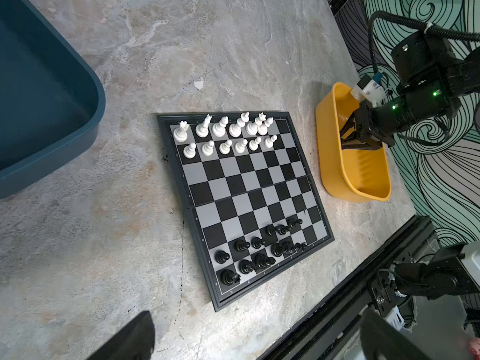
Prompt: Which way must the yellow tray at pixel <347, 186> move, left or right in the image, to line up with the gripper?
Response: left

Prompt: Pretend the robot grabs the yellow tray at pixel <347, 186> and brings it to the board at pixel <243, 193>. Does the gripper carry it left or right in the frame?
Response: left

